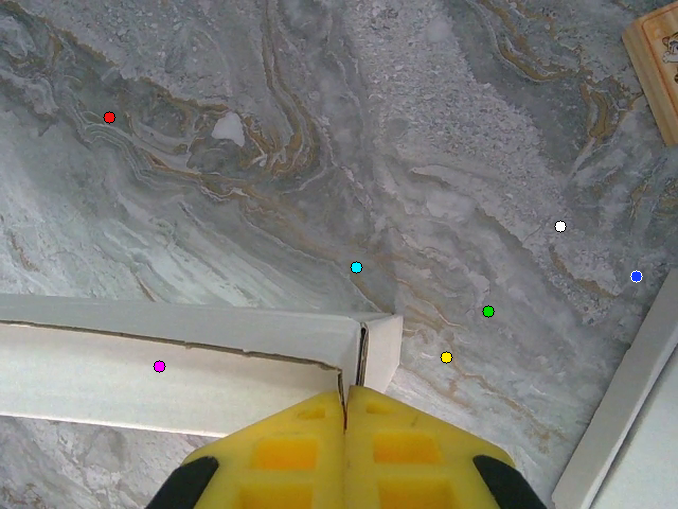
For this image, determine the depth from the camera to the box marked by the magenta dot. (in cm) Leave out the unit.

10.4

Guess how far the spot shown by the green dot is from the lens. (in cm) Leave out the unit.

21.6

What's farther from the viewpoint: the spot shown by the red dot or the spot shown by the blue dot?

spot shown by the red dot

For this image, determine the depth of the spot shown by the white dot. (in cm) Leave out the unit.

20.8

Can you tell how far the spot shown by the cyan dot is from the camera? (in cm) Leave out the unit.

23.0

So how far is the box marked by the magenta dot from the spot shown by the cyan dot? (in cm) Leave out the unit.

13.9

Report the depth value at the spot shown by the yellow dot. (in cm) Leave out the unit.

22.1

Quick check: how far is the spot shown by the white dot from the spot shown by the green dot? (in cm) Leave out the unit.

5.6

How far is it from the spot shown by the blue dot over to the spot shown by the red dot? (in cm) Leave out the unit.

31.2

